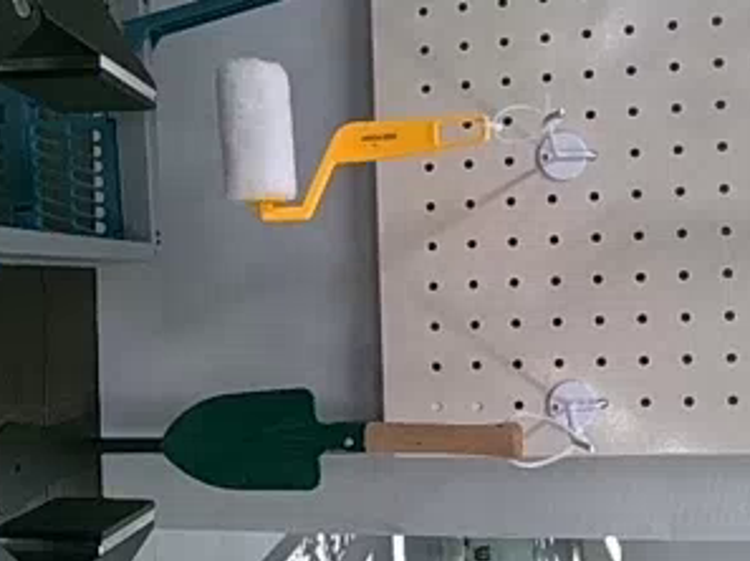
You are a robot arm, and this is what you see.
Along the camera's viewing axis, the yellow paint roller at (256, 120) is 30.6 centimeters out.
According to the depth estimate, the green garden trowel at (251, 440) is 32.5 centimeters from the camera.
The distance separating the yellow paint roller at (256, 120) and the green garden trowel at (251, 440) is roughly 18.6 centimeters.
